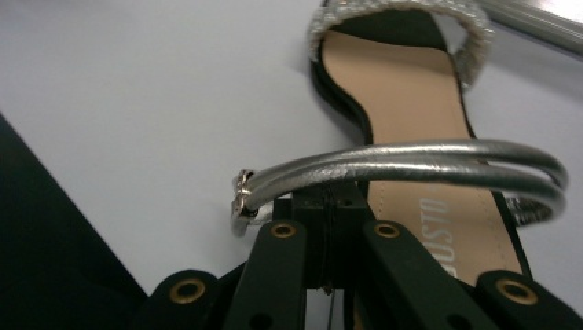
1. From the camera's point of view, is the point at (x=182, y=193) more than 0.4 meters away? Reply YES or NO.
NO
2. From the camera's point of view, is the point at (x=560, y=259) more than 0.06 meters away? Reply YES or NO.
YES
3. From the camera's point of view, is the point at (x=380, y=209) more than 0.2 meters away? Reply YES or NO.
NO
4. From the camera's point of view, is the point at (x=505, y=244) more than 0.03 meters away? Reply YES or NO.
YES
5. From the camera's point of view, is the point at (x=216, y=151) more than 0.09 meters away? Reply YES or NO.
YES
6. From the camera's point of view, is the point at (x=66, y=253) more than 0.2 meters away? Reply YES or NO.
NO
